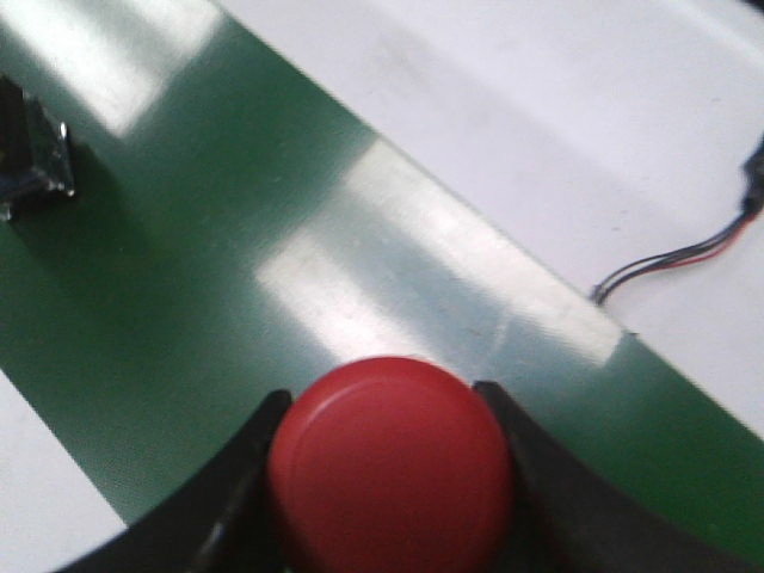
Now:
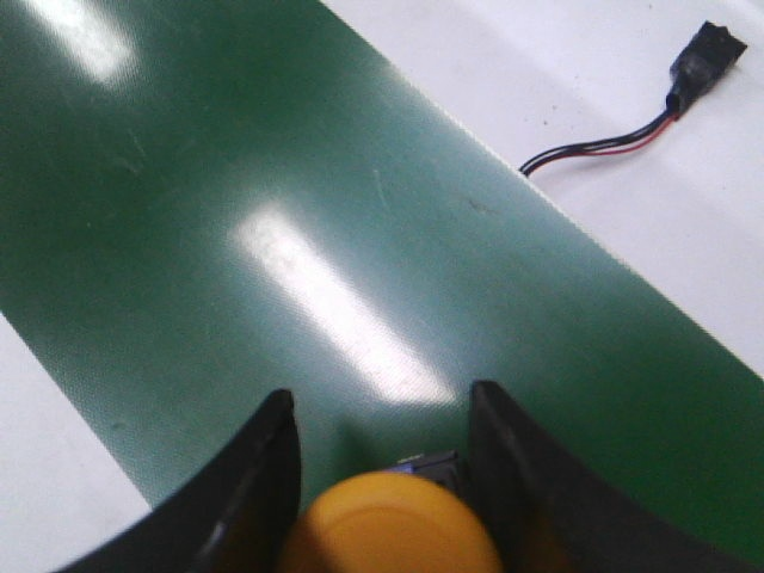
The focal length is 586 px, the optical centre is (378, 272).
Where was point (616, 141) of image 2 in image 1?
[694, 250]
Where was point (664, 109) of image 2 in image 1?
[740, 212]
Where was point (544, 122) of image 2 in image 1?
[615, 227]
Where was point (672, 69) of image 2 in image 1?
[746, 169]
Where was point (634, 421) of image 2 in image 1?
out of view
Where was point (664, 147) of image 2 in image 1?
[741, 250]
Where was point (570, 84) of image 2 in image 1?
[637, 186]
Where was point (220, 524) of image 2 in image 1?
on the gripper
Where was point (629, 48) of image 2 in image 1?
[696, 146]
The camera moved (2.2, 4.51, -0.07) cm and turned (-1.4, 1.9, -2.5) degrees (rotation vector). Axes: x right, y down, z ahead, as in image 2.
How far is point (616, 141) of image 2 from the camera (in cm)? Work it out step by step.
In image 1: (694, 250)
Lens distortion: small
Without the rotation = (694, 250) rotated by (1.4, -1.9, 2.5) degrees = (671, 249)
Shift in y = 249 − 141 = 108 px
Pixels from centre = 249 − 272 = -23 px
Depth = (focal length × move down − pixels from centre × move ahead) ÷ shift = (586 × 4.51 − (-23) × (-0.07)) ÷ 108 = (2642.86 − 1.61) ÷ 108 = 2641.25 ÷ 108 = 24.5 cm
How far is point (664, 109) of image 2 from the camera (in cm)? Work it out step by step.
In image 1: (740, 212)
Lens distortion: small
Without the rotation = (740, 212) rotated by (1.4, -1.9, 2.5) degrees = (717, 214)
Shift in y = 214 − 109 = 105 px
Pixels from centre = 214 − 272 = -58 px
Depth = (focal length × move down − pixels from centre × move ahead) ÷ shift = (586 × 4.51 − (-58) × (-0.07)) ÷ 105 = (2642.86 − 4.06) ÷ 105 = 2638.8 ÷ 105 = 25.1 cm
